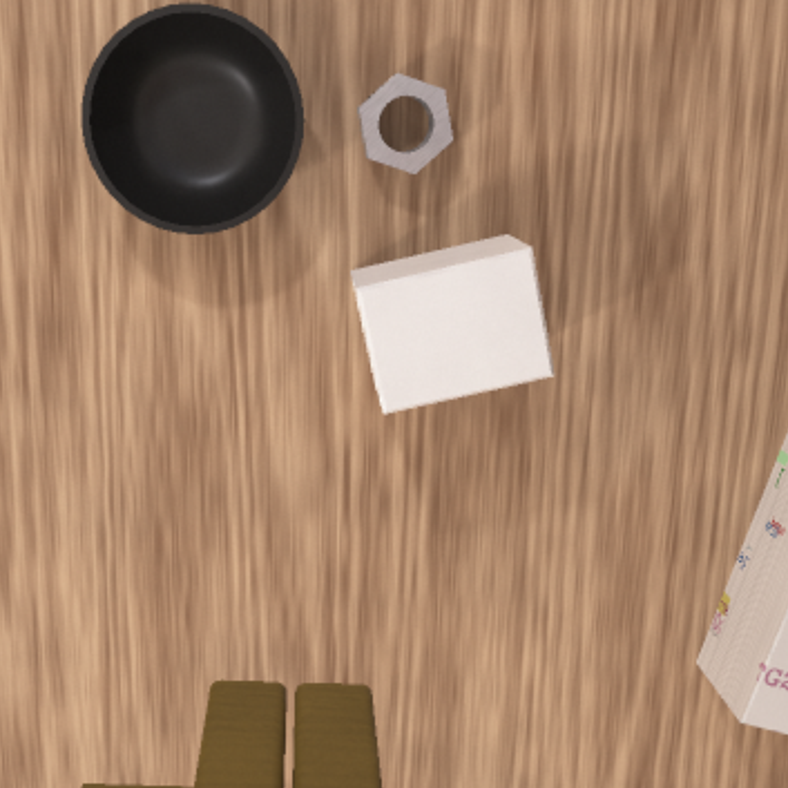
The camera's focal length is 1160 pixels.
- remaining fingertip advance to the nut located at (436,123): 12 inches
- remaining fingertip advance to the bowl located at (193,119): 13 inches
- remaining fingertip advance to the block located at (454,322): 11 inches
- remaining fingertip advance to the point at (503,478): 13 inches
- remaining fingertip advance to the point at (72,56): 13 inches
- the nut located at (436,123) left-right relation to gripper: right
